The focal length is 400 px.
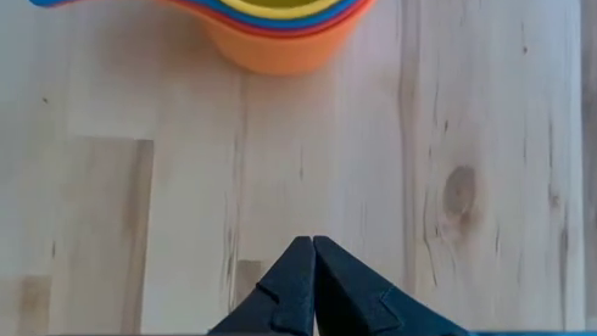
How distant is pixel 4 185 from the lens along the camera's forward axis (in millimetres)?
184

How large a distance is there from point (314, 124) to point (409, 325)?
15.0 centimetres

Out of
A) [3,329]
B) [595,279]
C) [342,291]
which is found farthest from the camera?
[595,279]

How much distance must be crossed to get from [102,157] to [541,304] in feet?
0.761

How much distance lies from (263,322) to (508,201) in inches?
7.33

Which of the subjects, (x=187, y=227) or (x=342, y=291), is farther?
(x=187, y=227)

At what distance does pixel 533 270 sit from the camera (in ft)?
0.673

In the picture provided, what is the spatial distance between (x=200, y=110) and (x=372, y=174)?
92mm

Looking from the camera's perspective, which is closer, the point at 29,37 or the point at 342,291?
the point at 342,291

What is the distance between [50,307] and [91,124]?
9.0 cm

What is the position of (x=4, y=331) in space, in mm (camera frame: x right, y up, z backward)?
(-139, -77, -176)

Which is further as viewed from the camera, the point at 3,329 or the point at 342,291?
the point at 3,329

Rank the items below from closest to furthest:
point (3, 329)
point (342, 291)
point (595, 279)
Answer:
point (342, 291) → point (3, 329) → point (595, 279)

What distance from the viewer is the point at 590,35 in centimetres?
22.4

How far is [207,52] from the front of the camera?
0.202 metres

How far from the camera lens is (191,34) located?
0.203 metres

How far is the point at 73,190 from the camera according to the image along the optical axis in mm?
187

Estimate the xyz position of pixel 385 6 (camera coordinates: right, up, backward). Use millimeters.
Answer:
(46, 85, -215)

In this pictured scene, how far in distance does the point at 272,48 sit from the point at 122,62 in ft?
0.289

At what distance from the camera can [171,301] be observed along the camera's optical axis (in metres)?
0.186

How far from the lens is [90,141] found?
19.1 cm

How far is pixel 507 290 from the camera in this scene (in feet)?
0.664

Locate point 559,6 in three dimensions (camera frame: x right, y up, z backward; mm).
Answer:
(141, 87, -225)
